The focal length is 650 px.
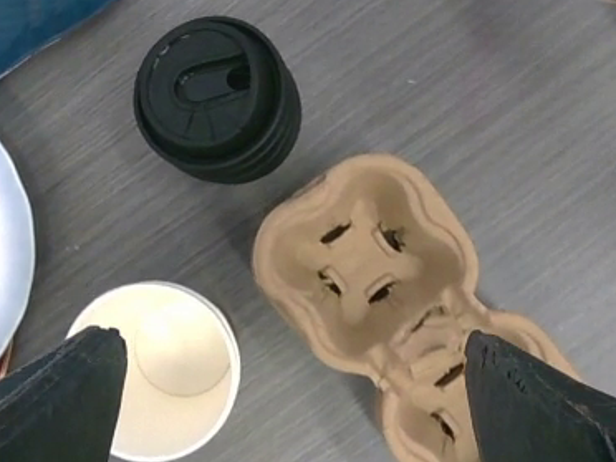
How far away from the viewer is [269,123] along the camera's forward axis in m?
0.354

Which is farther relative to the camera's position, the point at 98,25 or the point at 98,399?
the point at 98,25

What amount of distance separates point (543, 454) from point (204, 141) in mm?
277

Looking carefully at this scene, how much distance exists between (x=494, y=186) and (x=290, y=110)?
0.464 feet

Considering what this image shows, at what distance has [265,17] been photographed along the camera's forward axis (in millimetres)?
425

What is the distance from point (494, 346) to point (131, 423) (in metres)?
0.245

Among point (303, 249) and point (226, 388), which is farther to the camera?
point (303, 249)

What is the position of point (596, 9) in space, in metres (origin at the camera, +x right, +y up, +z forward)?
(0.186, 0.142, 0.422)

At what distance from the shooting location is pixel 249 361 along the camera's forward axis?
0.418 meters

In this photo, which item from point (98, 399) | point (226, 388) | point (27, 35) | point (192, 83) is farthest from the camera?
point (27, 35)

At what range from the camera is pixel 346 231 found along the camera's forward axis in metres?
0.381

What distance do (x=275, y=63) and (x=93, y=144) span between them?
143 millimetres

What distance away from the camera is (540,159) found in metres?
0.419

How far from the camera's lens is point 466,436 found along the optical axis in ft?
1.257

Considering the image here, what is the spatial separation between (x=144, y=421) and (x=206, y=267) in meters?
0.116

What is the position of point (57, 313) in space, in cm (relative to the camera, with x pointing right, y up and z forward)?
(-16.4, -5.4, 42.2)

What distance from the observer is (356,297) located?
38.5 centimetres

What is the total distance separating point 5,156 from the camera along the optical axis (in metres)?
0.381

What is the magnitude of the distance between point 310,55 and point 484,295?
191 mm

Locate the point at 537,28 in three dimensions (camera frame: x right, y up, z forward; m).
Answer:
(0.147, 0.130, 0.422)

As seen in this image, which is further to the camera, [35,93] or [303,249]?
[35,93]

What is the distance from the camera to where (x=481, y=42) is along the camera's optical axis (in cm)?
42.2

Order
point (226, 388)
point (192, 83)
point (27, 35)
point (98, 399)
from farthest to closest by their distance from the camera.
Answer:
1. point (27, 35)
2. point (192, 83)
3. point (226, 388)
4. point (98, 399)
